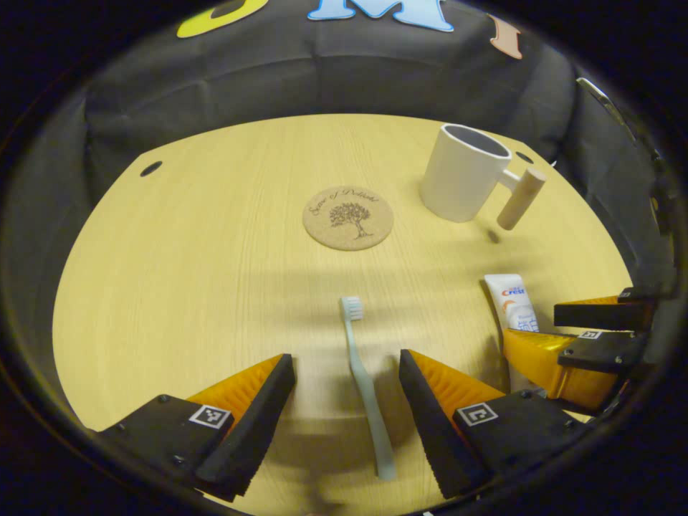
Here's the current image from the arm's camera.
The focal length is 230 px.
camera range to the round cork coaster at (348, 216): 19.6 centimetres.
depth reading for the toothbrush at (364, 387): 12.1 centimetres.
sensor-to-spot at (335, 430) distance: 10.5 centimetres.
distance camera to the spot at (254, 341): 13.8 centimetres.
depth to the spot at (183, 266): 16.9 centimetres.
